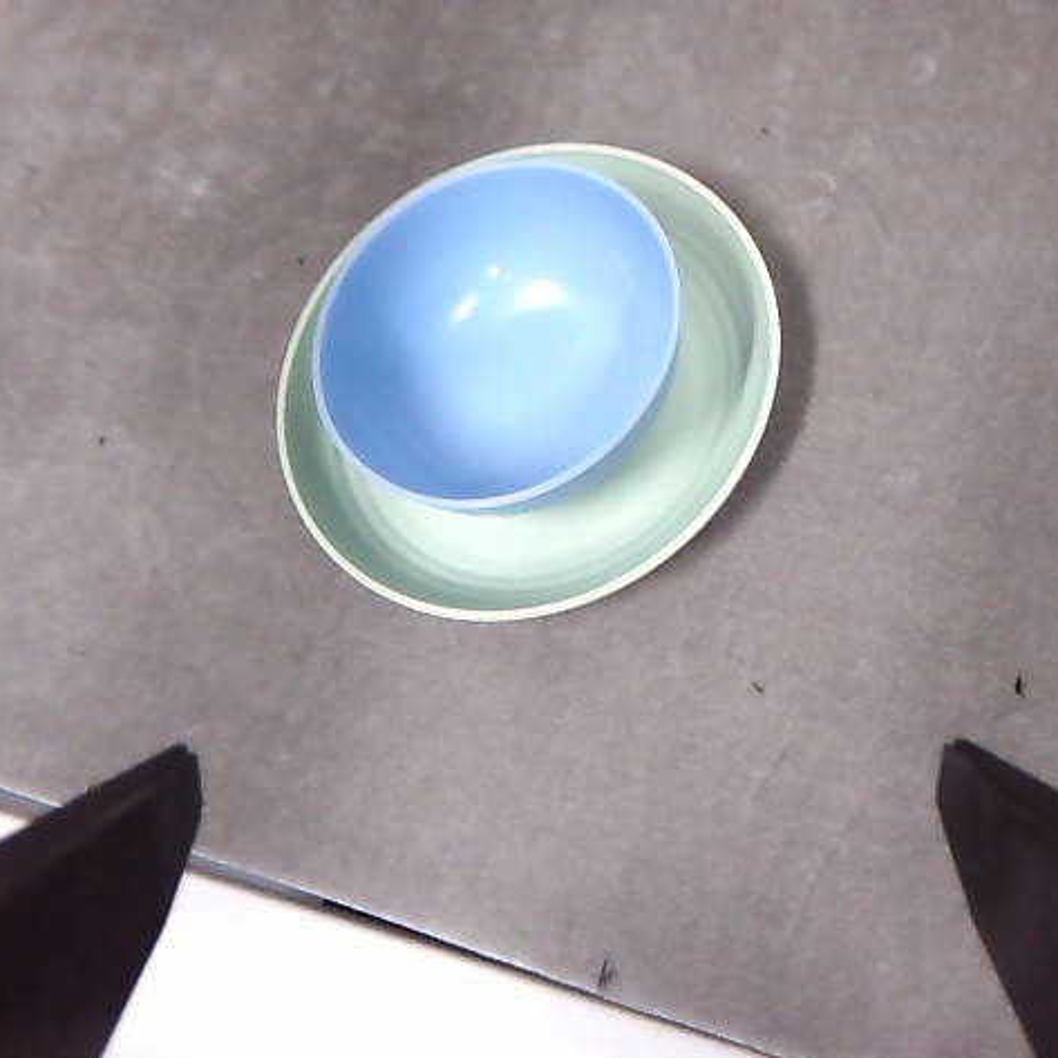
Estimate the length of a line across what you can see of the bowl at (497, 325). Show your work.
Physical size ~ 13.4 cm
Opposite edges: (362, 467), (631, 198)
Size in the image = sqrt((631 - 362)**2 + (467 - 198)**2) = 380 px
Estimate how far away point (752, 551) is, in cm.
36.2
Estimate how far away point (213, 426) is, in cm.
44.5
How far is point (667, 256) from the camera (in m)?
0.340
